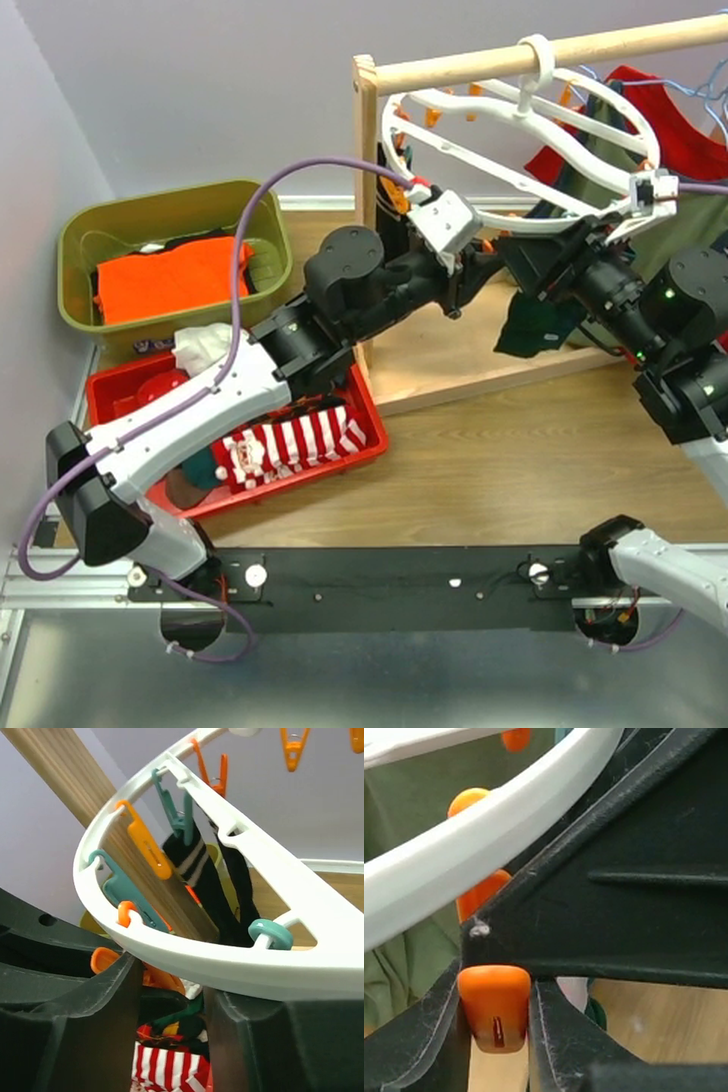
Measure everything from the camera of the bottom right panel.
Input: Nearer to camera: the spot at pixel (411, 799), or the orange clip at (494, 1007)?
Output: orange clip at (494, 1007)
Input: How much distance separates the camera from the spot at pixel (723, 793) in cm? Round it. Leave out the unit.
Output: 11
Input: Please report the distance between the lens and the spot at pixel (475, 976). Give it in cm. Round it. Leave out the unit.
Output: 12
Input: whats closer to the camera the spot at pixel (647, 849) or the spot at pixel (411, 1062)
Output: spot at pixel (411, 1062)
Input: If you measured straight from the spot at pixel (475, 976) to the orange clip at (494, 1007) with a ruler, what would you get in cm? Round it. Leave out the unit.
Output: 1
Input: At what distance from the camera does the spot at pixel (574, 945) appear in cm? Round it. Leave out the unit.
Output: 12
